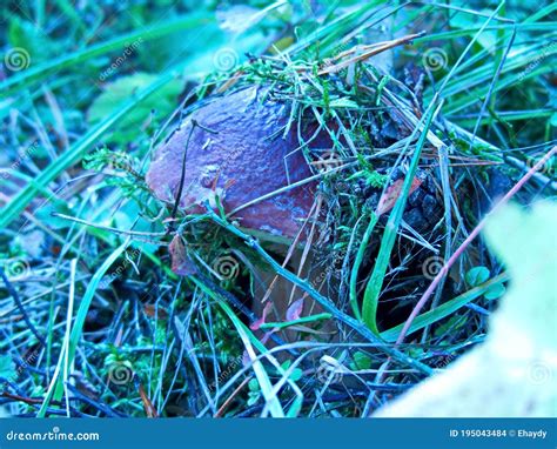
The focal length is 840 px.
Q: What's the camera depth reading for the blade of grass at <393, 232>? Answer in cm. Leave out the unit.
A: 29.7
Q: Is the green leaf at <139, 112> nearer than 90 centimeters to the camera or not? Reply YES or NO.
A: YES
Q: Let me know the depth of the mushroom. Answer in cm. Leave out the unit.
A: 31.6
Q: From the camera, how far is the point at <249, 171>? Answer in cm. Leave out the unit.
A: 31.7
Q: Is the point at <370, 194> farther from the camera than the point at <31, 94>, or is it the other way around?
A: point at <31, 94>
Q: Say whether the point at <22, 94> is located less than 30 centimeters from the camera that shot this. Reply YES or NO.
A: NO
